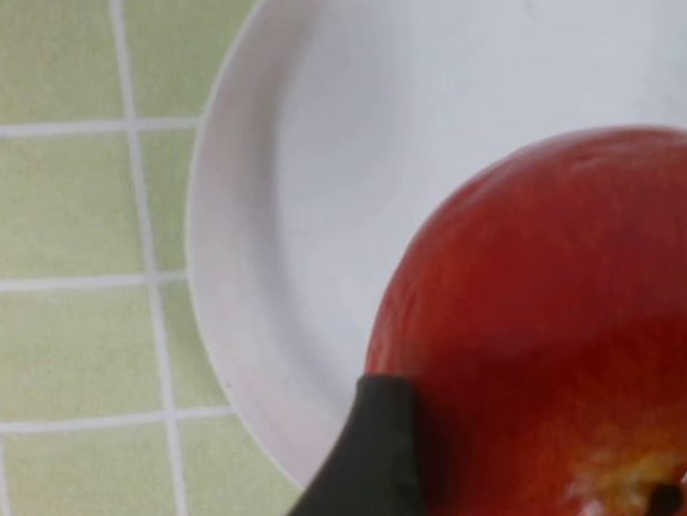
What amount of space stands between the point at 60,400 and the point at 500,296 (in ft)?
0.554

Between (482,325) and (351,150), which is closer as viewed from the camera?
(482,325)

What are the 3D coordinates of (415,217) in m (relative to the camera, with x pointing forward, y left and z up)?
(0.225, -0.019, 0.011)

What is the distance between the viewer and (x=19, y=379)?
0.232 metres

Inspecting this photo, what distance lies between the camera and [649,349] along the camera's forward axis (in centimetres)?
9.4

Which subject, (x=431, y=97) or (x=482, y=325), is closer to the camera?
(x=482, y=325)

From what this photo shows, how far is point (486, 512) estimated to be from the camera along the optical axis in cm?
9.6

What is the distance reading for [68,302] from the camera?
0.228 meters

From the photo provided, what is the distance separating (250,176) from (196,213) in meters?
0.018

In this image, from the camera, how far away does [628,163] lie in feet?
0.338

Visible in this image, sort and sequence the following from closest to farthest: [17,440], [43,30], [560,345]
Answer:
1. [560,345]
2. [43,30]
3. [17,440]

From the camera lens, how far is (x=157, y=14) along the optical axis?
212 mm

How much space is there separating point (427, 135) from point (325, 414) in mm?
79

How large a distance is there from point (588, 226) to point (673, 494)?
3.2cm

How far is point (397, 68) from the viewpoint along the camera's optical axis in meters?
0.215

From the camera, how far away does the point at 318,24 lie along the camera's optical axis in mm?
207

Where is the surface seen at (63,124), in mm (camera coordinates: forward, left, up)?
(217, 70, 33)
